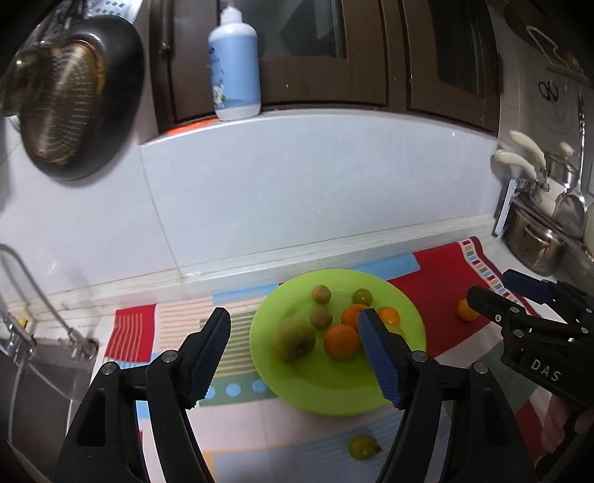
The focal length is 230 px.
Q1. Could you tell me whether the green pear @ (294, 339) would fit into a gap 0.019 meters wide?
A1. no

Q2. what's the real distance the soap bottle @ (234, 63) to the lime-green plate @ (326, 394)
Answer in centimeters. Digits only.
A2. 37.4

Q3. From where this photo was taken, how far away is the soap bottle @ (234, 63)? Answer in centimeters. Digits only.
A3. 18.5

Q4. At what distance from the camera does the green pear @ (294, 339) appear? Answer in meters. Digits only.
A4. 0.228

